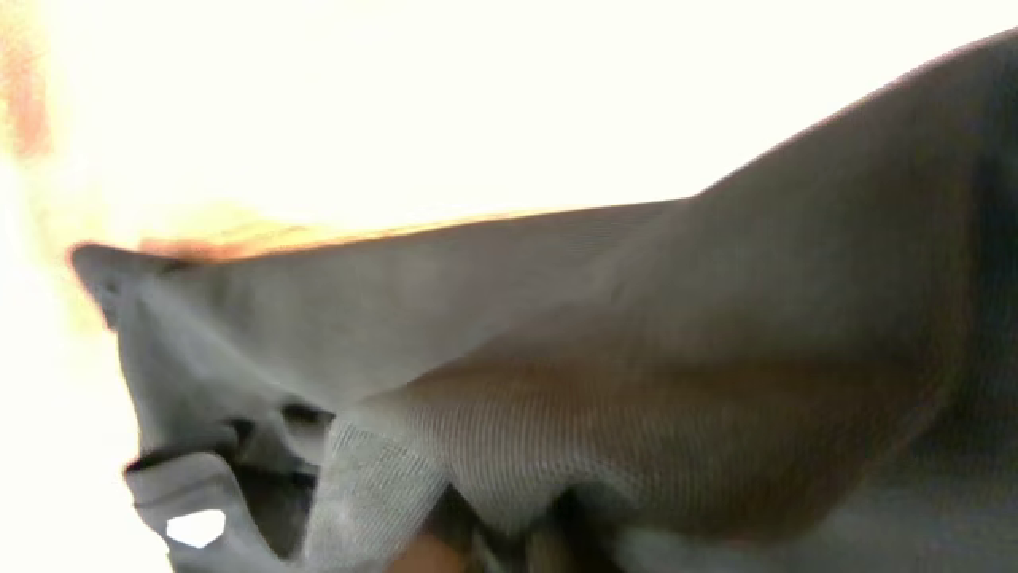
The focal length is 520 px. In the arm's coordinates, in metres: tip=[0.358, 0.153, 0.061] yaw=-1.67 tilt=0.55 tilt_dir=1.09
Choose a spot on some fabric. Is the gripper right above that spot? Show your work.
Fabric: pixel (775, 288)
Spot straight below the gripper: (625, 352)
Error right in the picture ~ 0.039 m
Error up in the picture ~ 0.032 m
Picture right, in the arm's axes = (cos(yaw), sin(yaw)) = (cos(-1.67), sin(-1.67)) = (-0.099, -0.995)
Picture up, in the arm's axes = (-sin(yaw), cos(yaw)) = (0.995, -0.099)
Move = error right * picture right + error up * picture up = 0.039 * (-0.099, -0.995) + 0.032 * (0.995, -0.099) = (0.028, -0.042) m
Target = tip + move = (0.358, 0.153) + (0.028, -0.042) = (0.386, 0.111) m
Distance to move = sqrt(0.028**2 + (-0.042)**2) = 0.050 m
Lined up (within 0.02 m)? 0.050 >= 0.02, so no
